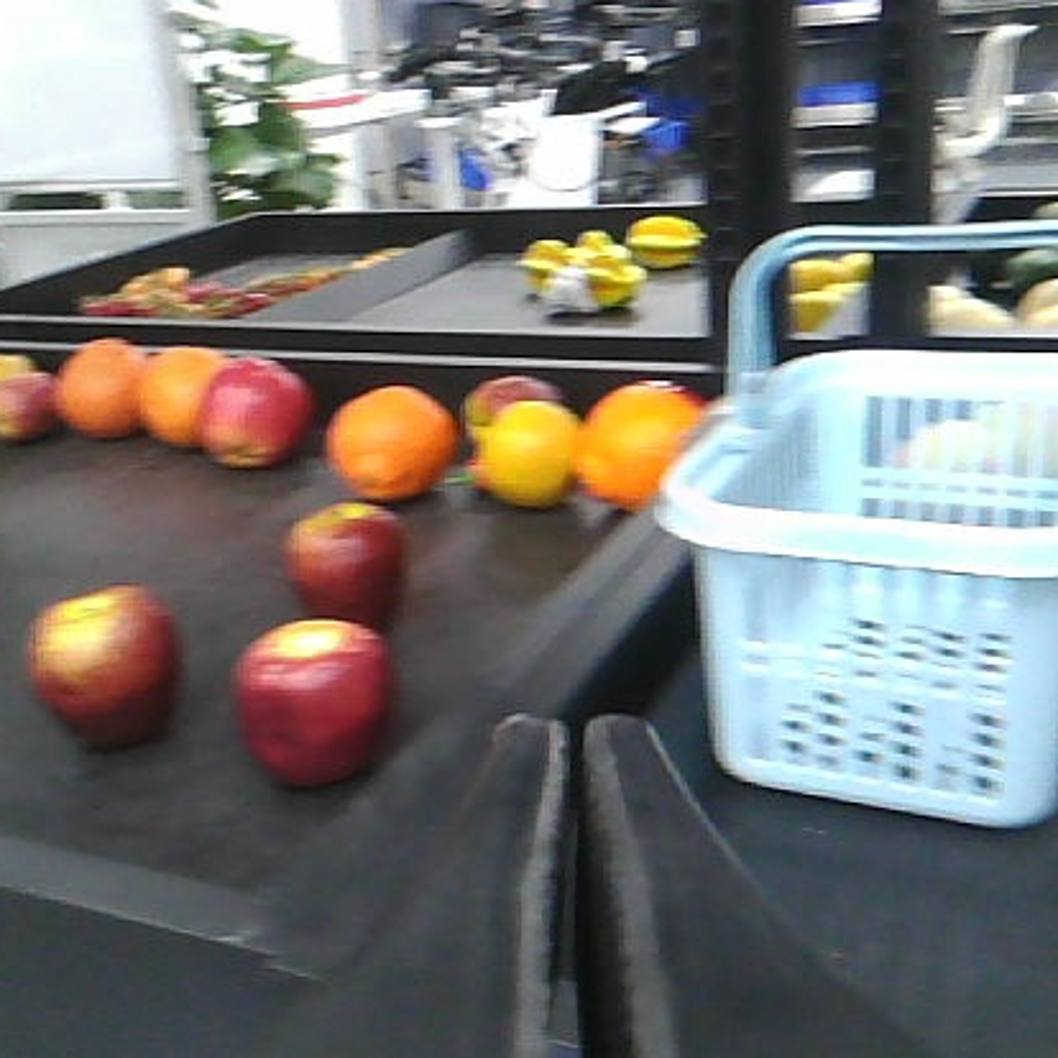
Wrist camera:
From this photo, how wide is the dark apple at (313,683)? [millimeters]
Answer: 74 millimeters
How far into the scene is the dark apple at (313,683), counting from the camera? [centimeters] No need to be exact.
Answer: 61 centimeters
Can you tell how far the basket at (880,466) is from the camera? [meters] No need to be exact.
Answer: 0.76 meters
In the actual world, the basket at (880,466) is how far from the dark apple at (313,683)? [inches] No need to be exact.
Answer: 14 inches
